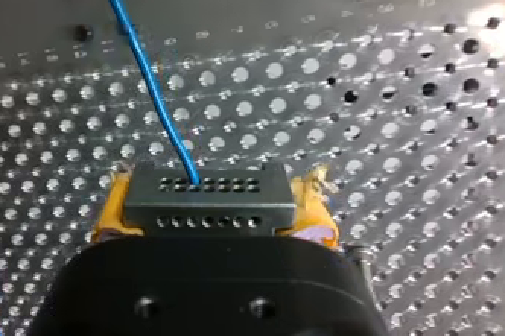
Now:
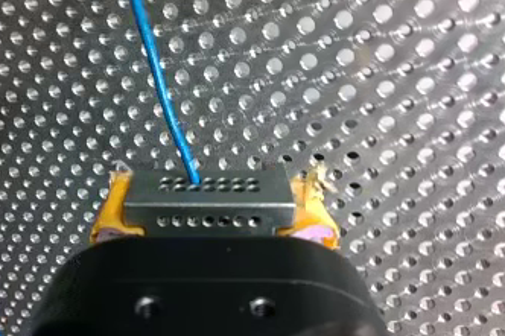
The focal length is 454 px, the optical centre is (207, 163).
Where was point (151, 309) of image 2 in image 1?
on the gripper
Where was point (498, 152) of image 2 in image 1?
out of view
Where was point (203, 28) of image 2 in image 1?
out of view
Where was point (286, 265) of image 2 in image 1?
on the gripper
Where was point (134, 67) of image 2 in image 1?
out of view
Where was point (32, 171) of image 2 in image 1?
out of view
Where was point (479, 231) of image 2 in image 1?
out of view
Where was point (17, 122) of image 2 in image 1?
out of view
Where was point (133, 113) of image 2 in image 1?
out of view
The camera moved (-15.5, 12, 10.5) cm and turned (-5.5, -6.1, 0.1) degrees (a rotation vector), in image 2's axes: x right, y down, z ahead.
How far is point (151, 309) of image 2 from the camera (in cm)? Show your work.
Match in image 1: it moves with the camera, so can't triangulate
Depth ≈ 7.5 cm
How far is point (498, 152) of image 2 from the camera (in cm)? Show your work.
Match in image 1: out of view, so can't triangulate
Depth ≈ 24.7 cm
